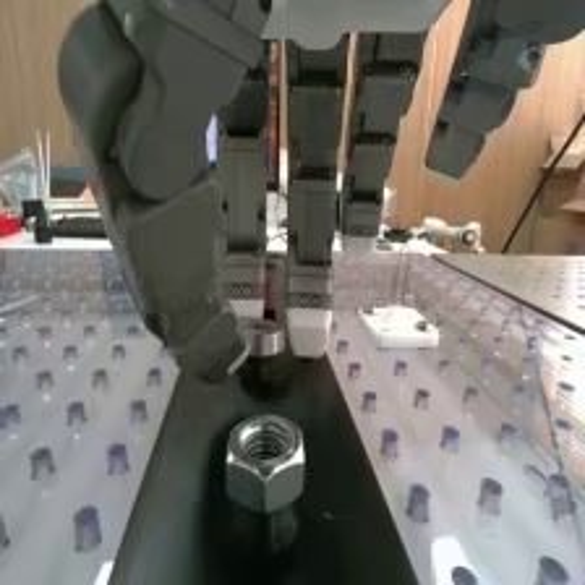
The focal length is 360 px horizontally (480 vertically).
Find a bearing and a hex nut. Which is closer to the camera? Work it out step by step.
Bearing: at (265, 338), depth: about 14.4 cm
Hex nut: at (265, 463), depth: about 8.0 cm
Comparison: 8.0 < 14.4
Answer: hex nut
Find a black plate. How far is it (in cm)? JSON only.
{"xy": [343, 489], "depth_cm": 9.9}
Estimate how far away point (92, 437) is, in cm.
12.8
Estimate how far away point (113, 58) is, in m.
0.060
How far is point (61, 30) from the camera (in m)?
2.312
